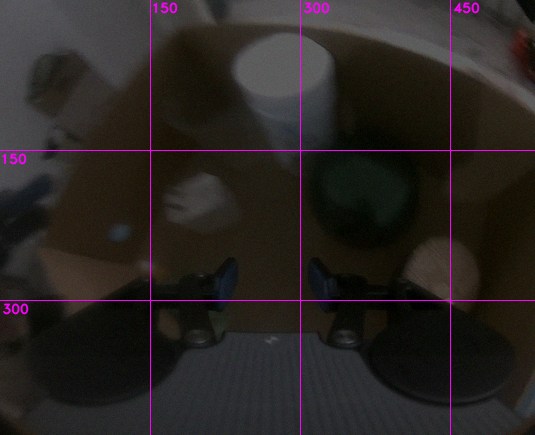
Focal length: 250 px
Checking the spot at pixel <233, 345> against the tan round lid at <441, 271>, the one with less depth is the spot at pixel <233, 345>.
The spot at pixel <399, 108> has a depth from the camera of 160 mm.
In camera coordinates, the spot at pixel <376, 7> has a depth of 1090 mm.
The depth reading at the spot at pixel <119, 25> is 649 mm.
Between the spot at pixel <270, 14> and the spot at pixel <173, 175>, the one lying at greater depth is the spot at pixel <270, 14>.
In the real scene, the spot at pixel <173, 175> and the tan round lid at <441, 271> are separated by 263 mm, point to point.
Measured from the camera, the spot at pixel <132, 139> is 193 mm away.
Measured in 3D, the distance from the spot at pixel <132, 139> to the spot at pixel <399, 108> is 225 mm.
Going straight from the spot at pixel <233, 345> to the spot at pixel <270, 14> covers 1558 mm.
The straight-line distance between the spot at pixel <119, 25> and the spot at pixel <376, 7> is 1456 mm.
